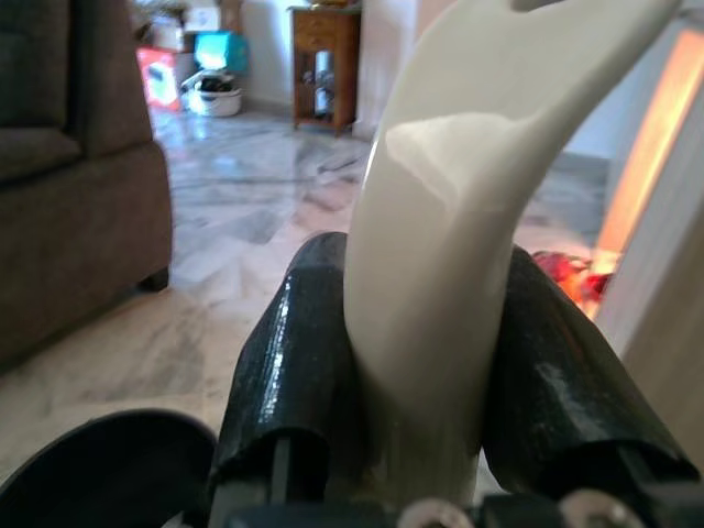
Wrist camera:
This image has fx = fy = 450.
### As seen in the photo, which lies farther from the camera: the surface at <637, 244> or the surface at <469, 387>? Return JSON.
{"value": "surface at <637, 244>"}

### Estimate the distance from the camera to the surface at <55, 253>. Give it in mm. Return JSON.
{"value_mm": 943}

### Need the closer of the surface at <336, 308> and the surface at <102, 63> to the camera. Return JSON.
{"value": "surface at <336, 308>"}

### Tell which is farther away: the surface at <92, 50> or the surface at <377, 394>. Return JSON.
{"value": "surface at <92, 50>"}

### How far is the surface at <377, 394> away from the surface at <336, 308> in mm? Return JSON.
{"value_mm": 14}

